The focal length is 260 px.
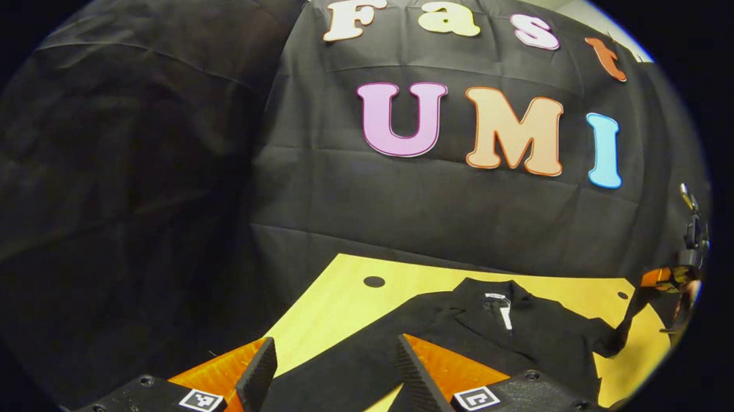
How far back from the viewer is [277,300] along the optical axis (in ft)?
3.114

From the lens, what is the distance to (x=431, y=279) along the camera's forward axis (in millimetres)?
579

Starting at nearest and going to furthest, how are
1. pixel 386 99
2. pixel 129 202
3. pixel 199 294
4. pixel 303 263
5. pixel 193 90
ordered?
1. pixel 129 202
2. pixel 193 90
3. pixel 199 294
4. pixel 386 99
5. pixel 303 263

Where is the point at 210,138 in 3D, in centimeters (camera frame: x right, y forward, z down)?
(-41.3, 55.2, -21.8)

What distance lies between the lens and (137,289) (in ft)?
0.996

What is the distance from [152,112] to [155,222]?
0.270 m

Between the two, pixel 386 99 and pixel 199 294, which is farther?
pixel 386 99

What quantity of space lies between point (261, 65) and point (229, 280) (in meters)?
0.882

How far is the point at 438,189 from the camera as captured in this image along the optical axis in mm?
772

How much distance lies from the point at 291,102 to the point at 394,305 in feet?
2.830

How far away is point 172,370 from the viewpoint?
0.328 m

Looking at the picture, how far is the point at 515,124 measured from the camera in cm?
65.3

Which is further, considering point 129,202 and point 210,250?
point 210,250

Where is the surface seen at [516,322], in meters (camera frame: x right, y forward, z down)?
(0.316, 0.386, 0.257)

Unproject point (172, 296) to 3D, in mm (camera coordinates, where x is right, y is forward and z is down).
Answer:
(-446, 410, 234)

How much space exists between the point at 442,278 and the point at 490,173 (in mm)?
402

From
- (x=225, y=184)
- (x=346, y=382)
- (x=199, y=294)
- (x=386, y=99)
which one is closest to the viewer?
(x=346, y=382)

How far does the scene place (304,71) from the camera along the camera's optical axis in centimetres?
84.6

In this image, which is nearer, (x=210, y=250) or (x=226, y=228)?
(x=210, y=250)

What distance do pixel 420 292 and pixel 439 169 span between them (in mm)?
442

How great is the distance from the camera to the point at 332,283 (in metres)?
0.524

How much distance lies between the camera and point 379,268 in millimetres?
623

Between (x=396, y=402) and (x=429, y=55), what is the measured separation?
102.1cm
